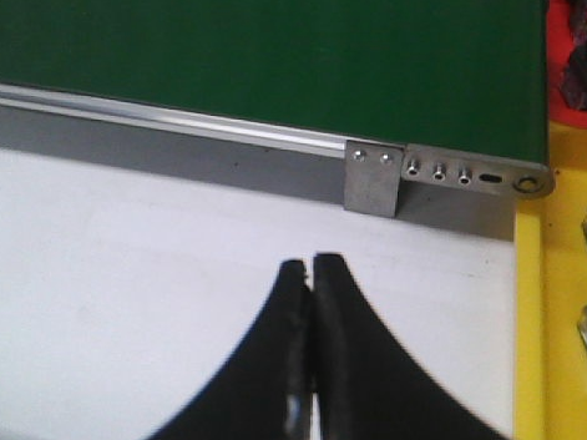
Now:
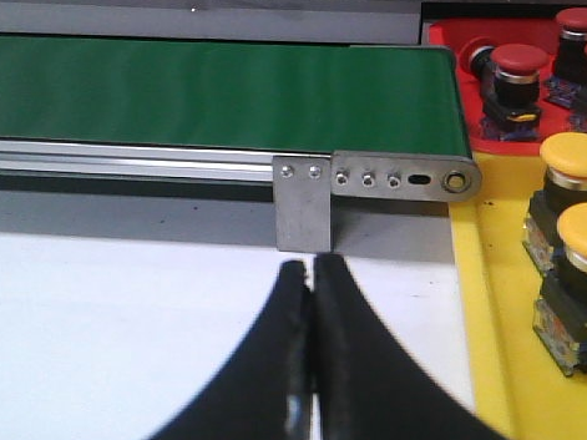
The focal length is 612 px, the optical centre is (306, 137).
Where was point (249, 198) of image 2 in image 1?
hidden
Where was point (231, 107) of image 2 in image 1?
[306, 70]
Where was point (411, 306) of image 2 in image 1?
[465, 285]
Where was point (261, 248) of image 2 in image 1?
[329, 205]
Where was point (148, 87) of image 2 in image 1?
[222, 32]
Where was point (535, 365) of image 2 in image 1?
[571, 362]
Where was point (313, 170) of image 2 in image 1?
[385, 157]
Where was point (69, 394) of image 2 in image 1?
[162, 344]
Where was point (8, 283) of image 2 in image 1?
[100, 221]
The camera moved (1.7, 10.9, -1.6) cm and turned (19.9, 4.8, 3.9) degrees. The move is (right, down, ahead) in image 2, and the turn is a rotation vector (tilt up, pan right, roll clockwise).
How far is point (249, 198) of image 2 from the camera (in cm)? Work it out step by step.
Match in image 1: hidden, so can't triangulate
Estimated depth ~ 42.0 cm
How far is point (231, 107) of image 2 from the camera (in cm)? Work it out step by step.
Match in image 1: (306, 70)
Lens distortion: small
Without the rotation = (306, 70) rotated by (-19.9, -4.8, -3.9) degrees = (256, 288)
Parallax in y = 288 - 107 = 181 px
Pixels from centre = 288 - 137 = 151 px
Depth = (focal length * move down - pixels from centre * move ahead) / parallax = (612 * 10.9 - 151 * (-1.6)) / 181 = (6670.8 - (-241.6)) / 181 = 6912.4 / 181 = 38.2 cm
